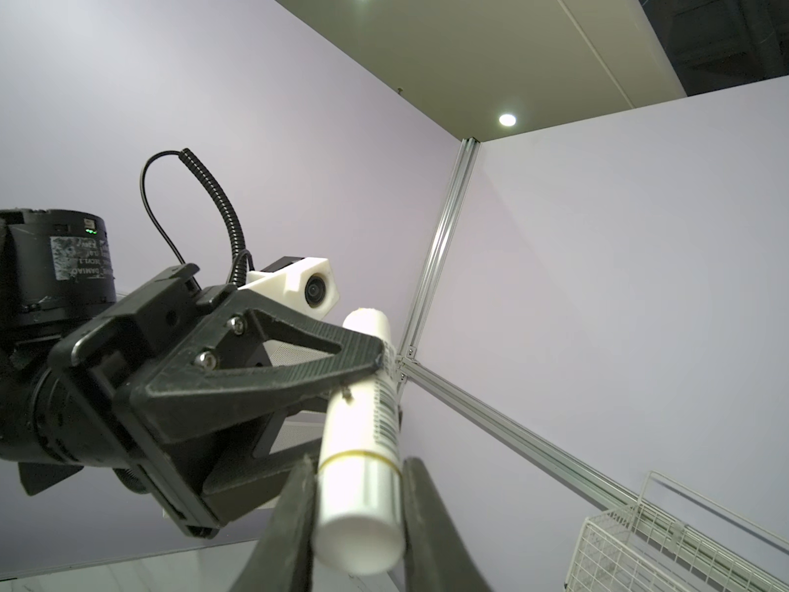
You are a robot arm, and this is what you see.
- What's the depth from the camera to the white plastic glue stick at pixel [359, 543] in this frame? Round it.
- 8 centimetres
